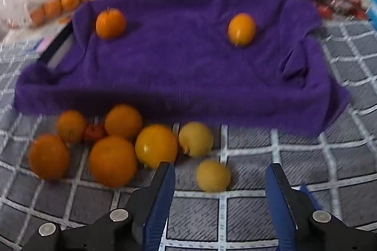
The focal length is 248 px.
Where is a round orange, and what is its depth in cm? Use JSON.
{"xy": [110, 24], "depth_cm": 28.9}
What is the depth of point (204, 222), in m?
0.159
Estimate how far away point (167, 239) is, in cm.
15.2
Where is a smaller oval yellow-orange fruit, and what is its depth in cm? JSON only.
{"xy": [241, 29], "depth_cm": 26.3}
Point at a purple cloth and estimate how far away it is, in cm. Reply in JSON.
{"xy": [174, 58], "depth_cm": 27.0}
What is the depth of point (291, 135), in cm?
19.8
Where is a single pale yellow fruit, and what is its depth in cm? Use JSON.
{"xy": [213, 175], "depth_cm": 16.9}
